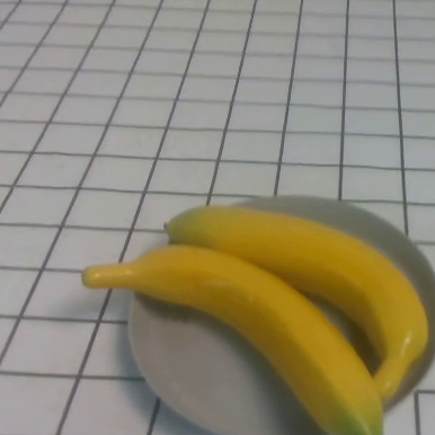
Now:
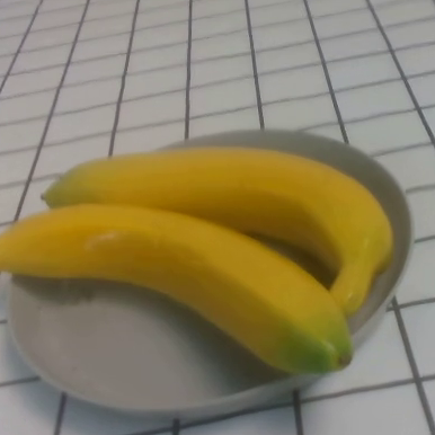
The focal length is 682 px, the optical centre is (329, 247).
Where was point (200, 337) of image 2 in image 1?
[264, 377]
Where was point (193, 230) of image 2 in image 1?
[279, 301]
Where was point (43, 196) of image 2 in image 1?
[166, 226]
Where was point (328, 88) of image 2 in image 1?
[400, 164]
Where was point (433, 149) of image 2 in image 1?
out of view
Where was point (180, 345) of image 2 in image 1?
[249, 380]
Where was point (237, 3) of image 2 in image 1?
[337, 48]
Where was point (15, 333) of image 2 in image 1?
[132, 339]
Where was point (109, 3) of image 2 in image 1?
[226, 15]
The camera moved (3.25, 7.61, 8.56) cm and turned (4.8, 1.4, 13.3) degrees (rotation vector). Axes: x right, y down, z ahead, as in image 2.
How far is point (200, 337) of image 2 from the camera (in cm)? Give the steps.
Same point in image 1: (264, 377)
Lens distortion: small
With the camera's turn undone = (264, 377) rotated by (-4.8, -1.4, -13.3) degrees = (285, 451)
Shift in y = 451 - 337 = 114 px
Pixels from centre = 451 - 247 = 204 px
Depth = (focal length * move down - pixels from centre * move ahead) / shift = (682 * 7.61 - 204 * 8.56) / 114 = (5190.02 - 1746.24) / 114 = 3443.78 / 114 = 30.2 cm
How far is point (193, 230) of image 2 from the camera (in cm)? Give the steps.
Same point in image 1: (279, 301)
Lens distortion: small
With the camera's turn undone = (279, 301) rotated by (-4.8, -1.4, -13.3) degrees = (282, 371)
Shift in y = 371 - 230 = 141 px
Pixels from centre = 371 - 247 = 124 px
Depth = (focal length * move down - pixels from centre * move ahead) / shift = (682 * 7.61 - 124 * 8.56) / 141 = (5190.02 - 1061.44) / 141 = 4128.58 / 141 = 29.3 cm
